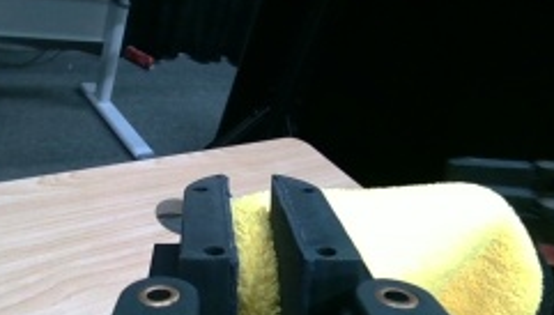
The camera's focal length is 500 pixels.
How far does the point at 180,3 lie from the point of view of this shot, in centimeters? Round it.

220

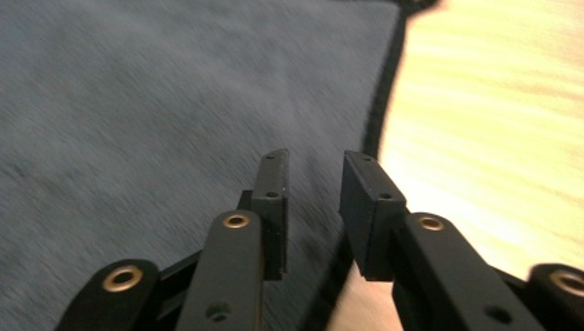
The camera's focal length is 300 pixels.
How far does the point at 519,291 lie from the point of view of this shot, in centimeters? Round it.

6

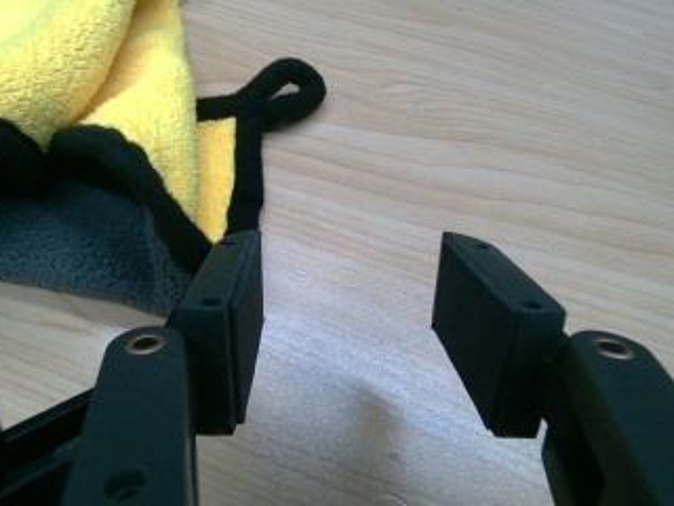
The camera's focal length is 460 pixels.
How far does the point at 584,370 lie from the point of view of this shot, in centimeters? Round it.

6

